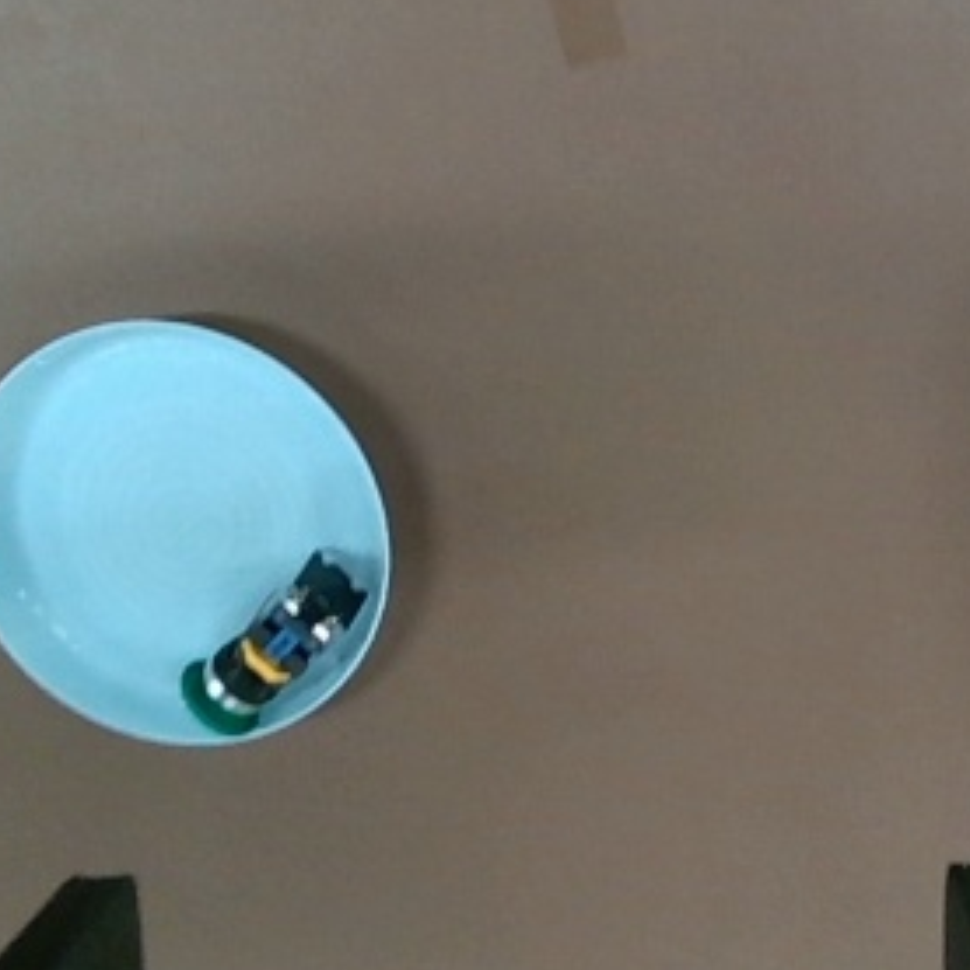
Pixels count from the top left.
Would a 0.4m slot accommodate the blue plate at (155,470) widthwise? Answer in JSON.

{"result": true}

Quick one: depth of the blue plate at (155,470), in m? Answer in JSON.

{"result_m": 0.565}

